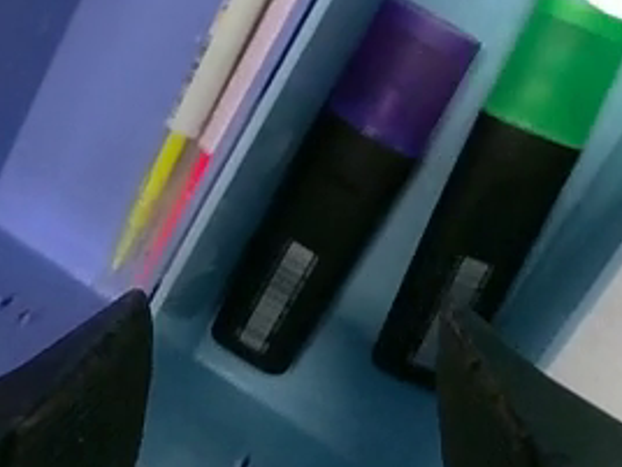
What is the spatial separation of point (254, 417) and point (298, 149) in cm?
7.7

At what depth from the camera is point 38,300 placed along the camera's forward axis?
24.9 centimetres

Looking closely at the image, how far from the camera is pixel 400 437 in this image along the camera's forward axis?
257 millimetres

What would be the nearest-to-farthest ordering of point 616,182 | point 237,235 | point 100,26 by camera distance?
point 616,182, point 237,235, point 100,26

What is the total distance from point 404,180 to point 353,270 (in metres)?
0.031

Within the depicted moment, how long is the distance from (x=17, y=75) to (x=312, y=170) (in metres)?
0.084

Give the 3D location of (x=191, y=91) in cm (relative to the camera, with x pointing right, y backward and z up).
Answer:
(-3.2, -24.2, 3.8)

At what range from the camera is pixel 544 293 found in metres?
0.208

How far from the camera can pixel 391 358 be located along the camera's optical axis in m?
0.242

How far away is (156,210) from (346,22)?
0.292ft

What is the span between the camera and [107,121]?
25.7 cm

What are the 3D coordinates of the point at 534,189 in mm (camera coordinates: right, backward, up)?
(55, -220, 11)

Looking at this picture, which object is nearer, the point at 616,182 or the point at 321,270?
the point at 616,182

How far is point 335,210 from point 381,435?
0.229 ft

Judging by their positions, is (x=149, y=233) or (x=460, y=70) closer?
(x=460, y=70)

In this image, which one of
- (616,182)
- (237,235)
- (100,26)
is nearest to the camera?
(616,182)

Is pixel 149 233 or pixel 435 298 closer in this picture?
pixel 435 298

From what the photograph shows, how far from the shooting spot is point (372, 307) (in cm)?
25.1

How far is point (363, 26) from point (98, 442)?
132 millimetres

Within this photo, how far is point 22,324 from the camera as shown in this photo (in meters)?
0.235

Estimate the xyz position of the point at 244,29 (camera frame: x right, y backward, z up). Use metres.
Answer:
(-0.017, -0.237, 0.053)

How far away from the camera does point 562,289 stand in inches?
7.54

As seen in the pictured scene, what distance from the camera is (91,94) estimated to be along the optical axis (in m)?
0.256
